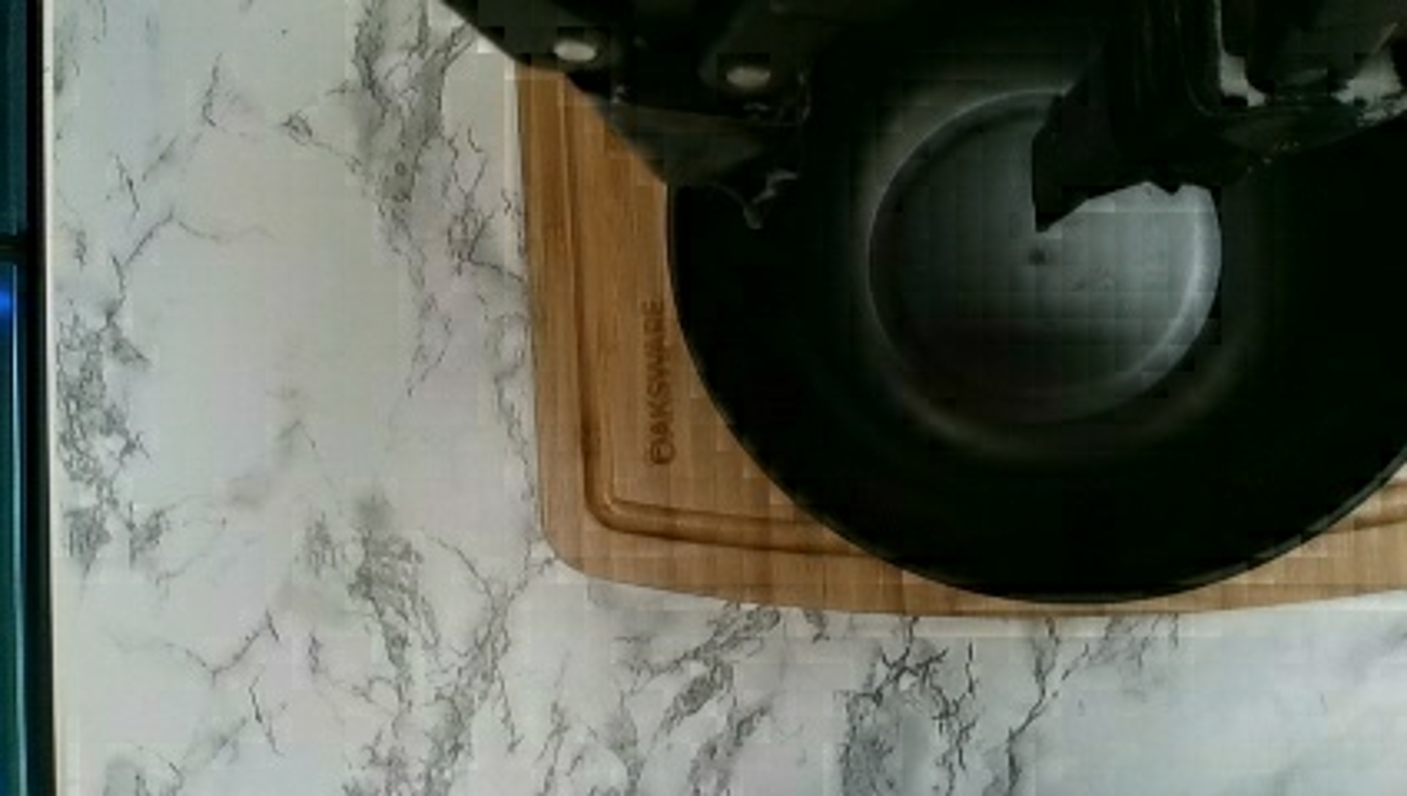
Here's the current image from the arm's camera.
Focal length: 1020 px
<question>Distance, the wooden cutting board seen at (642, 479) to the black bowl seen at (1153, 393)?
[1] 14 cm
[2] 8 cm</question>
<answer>1</answer>
